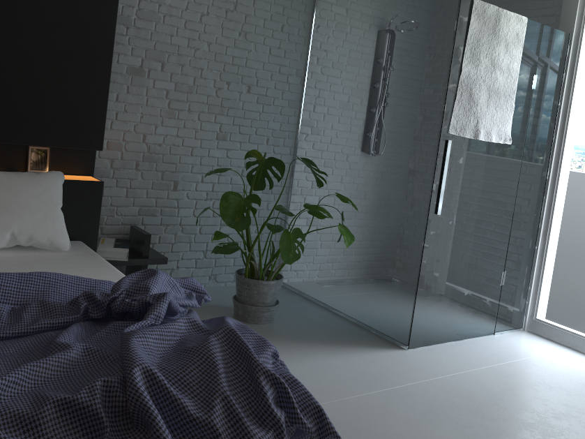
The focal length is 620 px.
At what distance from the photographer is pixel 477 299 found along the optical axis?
4044mm

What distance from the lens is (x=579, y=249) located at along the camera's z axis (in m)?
4.15

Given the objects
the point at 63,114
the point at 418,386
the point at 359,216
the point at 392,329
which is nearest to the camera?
the point at 418,386

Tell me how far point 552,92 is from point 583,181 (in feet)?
2.11

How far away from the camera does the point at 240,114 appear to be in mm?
4344

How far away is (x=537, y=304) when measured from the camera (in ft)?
14.3

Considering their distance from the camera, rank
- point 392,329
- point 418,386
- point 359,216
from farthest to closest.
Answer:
point 359,216 → point 392,329 → point 418,386

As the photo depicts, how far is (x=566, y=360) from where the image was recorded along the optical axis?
390 cm

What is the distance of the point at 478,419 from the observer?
9.62 ft

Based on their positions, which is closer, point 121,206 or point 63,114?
point 63,114

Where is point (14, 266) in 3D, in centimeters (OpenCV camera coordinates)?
(-126, 21, 288)

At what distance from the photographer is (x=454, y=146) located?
3.61 m

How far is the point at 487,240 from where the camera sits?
398cm

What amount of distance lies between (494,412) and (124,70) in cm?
285

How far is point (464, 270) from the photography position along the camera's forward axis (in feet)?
12.8

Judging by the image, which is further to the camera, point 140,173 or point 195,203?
point 195,203

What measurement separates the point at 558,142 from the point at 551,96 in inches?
12.9

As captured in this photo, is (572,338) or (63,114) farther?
(572,338)

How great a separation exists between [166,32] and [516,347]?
3.04 meters

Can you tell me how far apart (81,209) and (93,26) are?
1044mm

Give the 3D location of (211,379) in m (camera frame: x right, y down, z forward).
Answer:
(-0.21, 0.41, 1.65)

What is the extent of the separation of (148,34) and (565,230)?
121 inches

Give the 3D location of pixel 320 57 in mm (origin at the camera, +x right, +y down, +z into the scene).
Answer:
(204, -1187, 4438)
